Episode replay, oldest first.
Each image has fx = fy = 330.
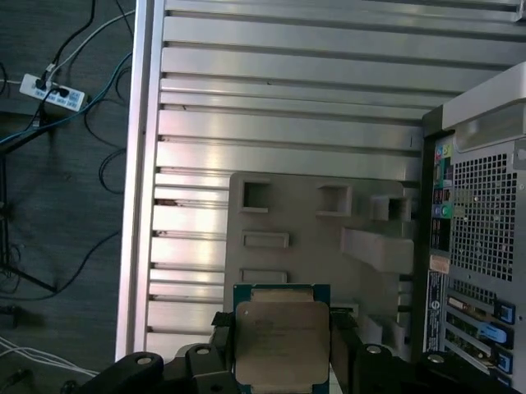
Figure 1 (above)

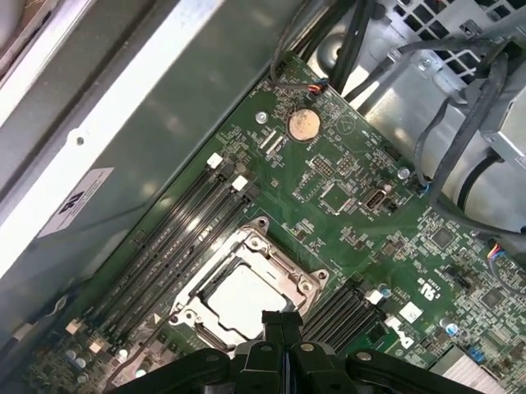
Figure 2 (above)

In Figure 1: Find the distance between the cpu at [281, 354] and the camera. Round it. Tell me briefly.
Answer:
I'd estimate 6in.
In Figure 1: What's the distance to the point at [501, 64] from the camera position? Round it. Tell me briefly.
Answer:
I'd estimate 16in.
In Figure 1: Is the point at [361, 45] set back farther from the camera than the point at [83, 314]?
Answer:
no
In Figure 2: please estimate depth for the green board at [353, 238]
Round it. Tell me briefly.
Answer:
I'd say 9in.
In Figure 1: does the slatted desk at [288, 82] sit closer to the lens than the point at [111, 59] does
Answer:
yes
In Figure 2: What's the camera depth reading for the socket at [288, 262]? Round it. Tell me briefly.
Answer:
Roughly 9in.
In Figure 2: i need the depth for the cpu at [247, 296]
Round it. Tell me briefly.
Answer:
9in, roughly.
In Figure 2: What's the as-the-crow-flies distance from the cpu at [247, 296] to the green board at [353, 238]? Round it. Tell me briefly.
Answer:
The distance is about 3in.
